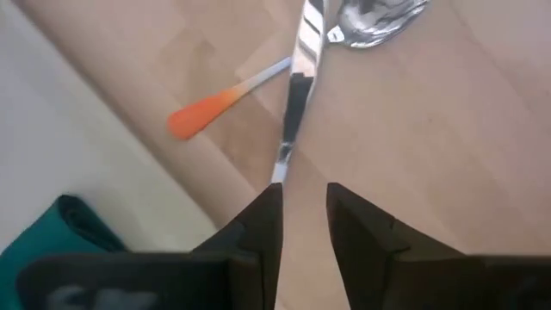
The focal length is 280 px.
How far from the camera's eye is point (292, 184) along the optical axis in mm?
215

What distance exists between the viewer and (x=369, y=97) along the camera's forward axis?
202mm

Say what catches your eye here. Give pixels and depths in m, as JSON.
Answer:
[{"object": "spoon", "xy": [210, 110], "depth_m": 0.210}, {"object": "knife", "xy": [291, 112], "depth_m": 0.202}]

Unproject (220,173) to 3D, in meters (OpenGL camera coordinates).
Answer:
(-0.042, -0.016, -0.218)

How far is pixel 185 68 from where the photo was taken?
0.684 ft

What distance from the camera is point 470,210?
20.8 cm

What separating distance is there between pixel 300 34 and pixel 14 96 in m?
0.23

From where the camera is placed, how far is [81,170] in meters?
0.23

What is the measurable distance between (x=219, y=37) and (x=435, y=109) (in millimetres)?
166

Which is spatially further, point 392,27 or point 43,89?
point 43,89

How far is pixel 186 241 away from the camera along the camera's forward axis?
0.23 meters

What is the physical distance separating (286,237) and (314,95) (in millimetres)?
113

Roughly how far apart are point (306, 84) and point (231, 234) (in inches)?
5.88

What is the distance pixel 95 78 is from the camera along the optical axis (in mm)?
214

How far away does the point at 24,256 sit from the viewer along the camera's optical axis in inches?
8.87

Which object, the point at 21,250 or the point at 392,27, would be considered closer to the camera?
the point at 392,27

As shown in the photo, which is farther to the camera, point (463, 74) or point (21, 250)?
point (21, 250)

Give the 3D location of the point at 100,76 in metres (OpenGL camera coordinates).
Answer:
(-0.135, 0.060, -0.214)
